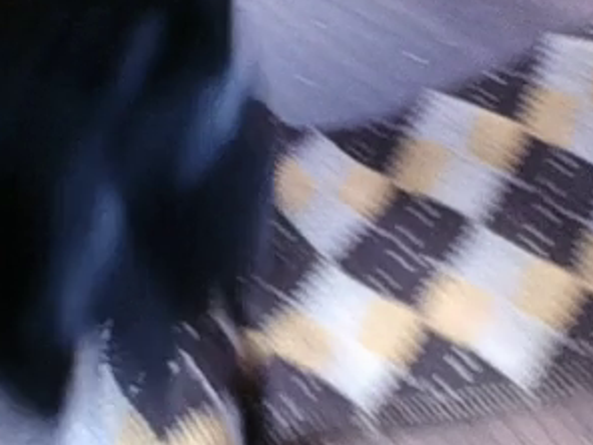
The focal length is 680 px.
### Depth to pixel (479, 131), please. Reply in plain English.
Approximately 6.0 inches.

### Distance of pixel (463, 19) from camera < 12 inches? Yes or no?
Yes.

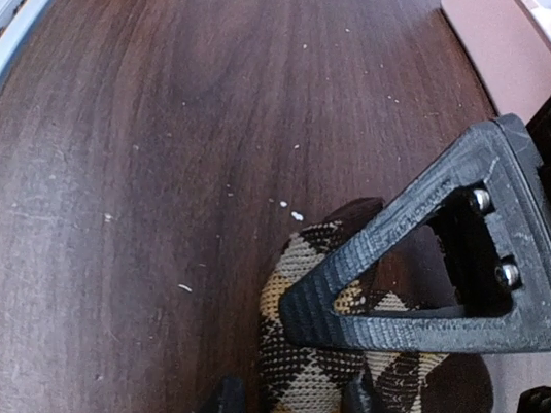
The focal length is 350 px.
### Depth to pixel (405, 135), please. Reply in plain English.
Approximately 7.3 inches.

### Distance of pixel (171, 42) from camera < 12 inches? Yes or no?
Yes.

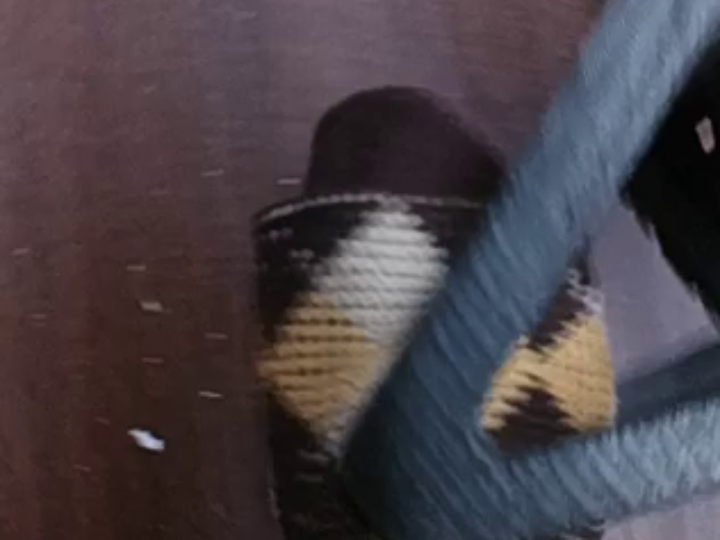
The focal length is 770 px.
### Depth to pixel (228, 105), please. Reply in plain English.
Approximately 6.0 inches.

### Distance of pixel (213, 101) from camera < 4 inches? Yes or no?
No.

